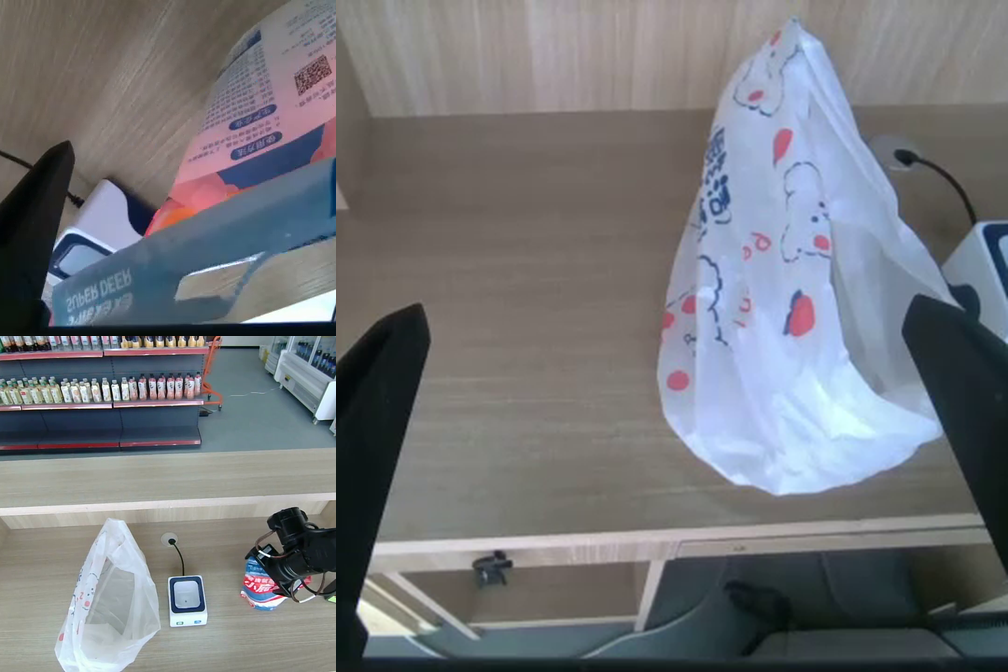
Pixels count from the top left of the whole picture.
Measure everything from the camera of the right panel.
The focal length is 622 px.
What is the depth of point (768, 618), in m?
1.072
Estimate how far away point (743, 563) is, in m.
1.125
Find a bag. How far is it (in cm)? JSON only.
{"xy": [794, 279], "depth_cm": 39.0}
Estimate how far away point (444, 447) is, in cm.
47.2
